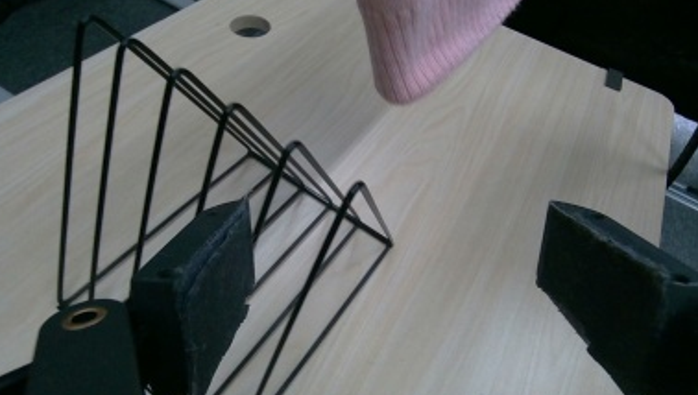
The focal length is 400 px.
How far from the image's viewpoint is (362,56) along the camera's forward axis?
49.9 centimetres

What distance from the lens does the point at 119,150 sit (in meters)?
0.38

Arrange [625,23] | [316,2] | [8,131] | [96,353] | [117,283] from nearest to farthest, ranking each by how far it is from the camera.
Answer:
1. [96,353]
2. [117,283]
3. [8,131]
4. [316,2]
5. [625,23]

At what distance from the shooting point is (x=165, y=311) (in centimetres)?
6.8

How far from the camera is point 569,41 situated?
4.123ft

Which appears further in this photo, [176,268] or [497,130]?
[497,130]

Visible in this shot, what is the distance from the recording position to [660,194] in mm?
419

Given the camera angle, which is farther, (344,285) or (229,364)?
(344,285)

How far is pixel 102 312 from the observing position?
0.07 meters

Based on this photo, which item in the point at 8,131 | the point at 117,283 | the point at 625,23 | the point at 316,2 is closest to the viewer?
the point at 117,283

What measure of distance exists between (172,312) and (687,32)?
1.52 meters

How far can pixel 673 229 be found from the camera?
3.894 feet

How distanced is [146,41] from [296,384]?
16.36 inches

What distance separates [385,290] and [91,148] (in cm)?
29.5

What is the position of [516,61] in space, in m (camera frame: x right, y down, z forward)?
(0.225, -0.182, 0.530)

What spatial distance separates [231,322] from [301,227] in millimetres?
260

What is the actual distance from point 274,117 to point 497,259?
0.854 ft

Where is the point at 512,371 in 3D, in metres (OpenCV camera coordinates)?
(0.123, 0.131, 0.295)

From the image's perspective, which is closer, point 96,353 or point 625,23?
point 96,353

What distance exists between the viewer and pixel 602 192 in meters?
0.41

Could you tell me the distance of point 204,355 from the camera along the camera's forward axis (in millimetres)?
75

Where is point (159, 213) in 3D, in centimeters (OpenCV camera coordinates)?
(-15.9, 1.3, 34.1)

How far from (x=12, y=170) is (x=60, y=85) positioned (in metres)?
0.11
